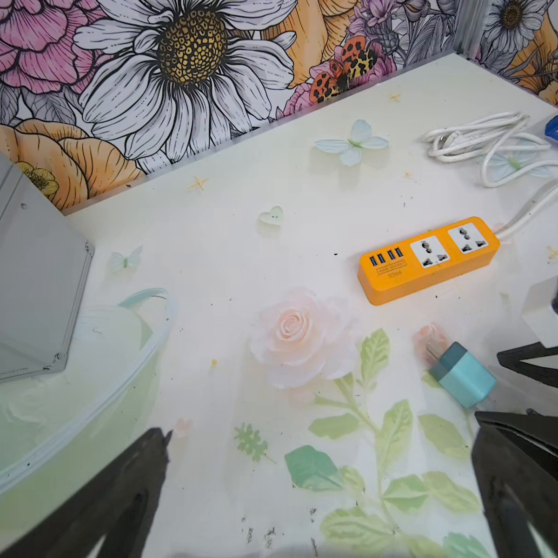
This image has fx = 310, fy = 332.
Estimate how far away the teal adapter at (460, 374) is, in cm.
28.6
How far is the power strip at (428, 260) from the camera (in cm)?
33.4
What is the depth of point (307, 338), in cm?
34.1
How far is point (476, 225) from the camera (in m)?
0.37
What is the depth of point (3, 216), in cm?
28.8
